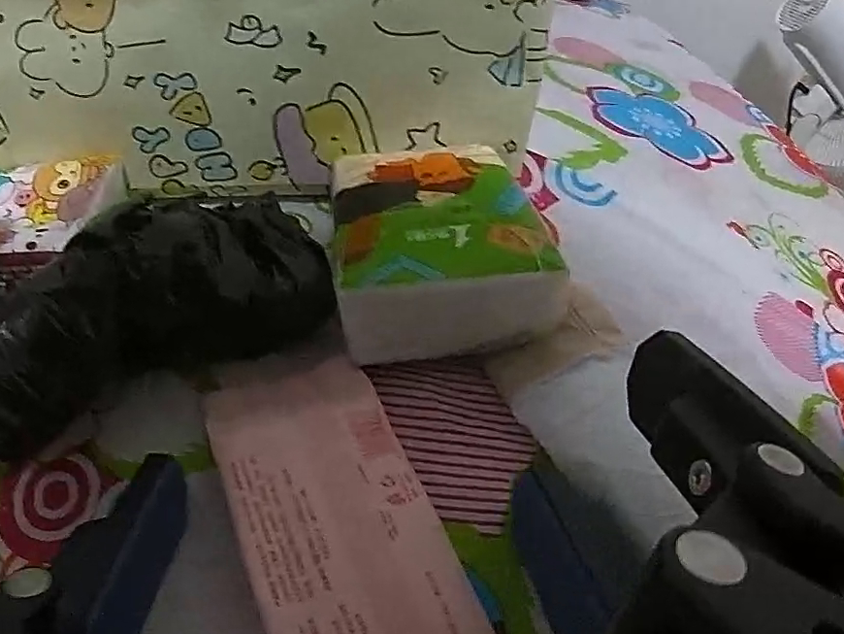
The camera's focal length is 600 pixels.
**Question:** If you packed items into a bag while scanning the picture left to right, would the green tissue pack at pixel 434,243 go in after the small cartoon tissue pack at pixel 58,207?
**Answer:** yes

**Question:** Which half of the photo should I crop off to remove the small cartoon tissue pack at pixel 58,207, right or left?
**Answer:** left

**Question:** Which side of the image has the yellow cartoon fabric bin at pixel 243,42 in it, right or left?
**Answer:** left

